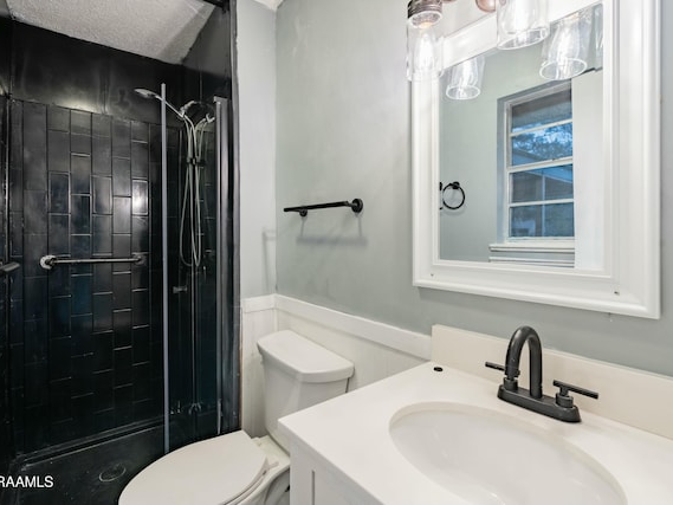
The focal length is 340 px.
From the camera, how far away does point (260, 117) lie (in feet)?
5.21

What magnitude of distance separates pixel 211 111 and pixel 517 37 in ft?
4.17

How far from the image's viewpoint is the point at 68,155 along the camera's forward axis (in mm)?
1754

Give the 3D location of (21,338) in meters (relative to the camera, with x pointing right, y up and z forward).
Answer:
(-1.59, -0.44, 1.66)

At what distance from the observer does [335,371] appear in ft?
3.83

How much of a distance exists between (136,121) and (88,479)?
73.5 inches

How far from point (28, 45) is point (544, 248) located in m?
2.46

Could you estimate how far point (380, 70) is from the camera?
1128mm

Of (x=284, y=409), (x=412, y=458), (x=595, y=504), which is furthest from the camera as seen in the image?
(x=284, y=409)

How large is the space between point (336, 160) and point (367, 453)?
1022 millimetres

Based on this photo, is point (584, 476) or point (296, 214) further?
point (296, 214)

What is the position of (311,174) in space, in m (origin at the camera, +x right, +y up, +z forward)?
(-0.11, 0.33, 1.44)

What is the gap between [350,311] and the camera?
49.4 inches

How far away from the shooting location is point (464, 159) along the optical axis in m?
0.94

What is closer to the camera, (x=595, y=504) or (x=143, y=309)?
(x=595, y=504)

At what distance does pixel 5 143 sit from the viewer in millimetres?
1491

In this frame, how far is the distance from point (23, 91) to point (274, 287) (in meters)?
1.59

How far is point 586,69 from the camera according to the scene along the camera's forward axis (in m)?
0.72

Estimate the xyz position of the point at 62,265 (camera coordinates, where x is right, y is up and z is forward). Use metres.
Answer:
(-1.47, -0.07, 1.77)

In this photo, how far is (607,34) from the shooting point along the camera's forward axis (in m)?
0.68

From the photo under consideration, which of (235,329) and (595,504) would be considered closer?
(595,504)

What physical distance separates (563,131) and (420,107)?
0.38 metres

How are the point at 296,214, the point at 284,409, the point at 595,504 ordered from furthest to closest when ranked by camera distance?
1. the point at 296,214
2. the point at 284,409
3. the point at 595,504
